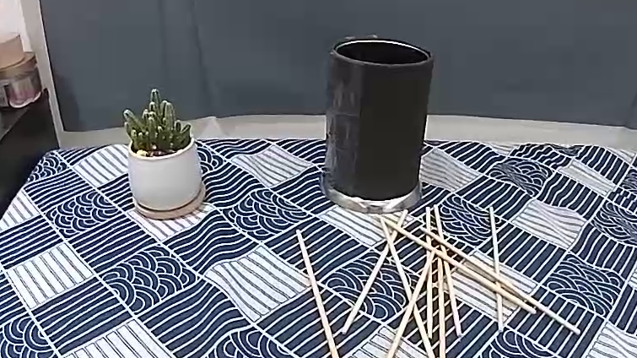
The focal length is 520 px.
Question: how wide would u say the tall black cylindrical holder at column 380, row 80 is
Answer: Close to 102mm.

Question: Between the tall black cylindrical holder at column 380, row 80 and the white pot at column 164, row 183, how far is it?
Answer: Just about 238mm.

